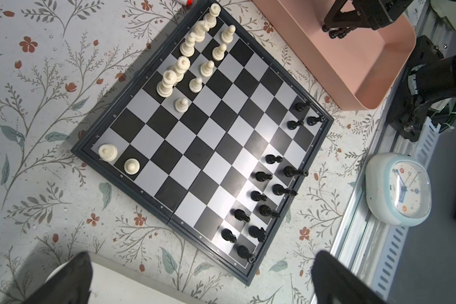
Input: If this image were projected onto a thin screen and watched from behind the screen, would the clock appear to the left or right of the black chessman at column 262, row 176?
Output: left
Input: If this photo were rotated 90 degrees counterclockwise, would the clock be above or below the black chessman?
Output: above
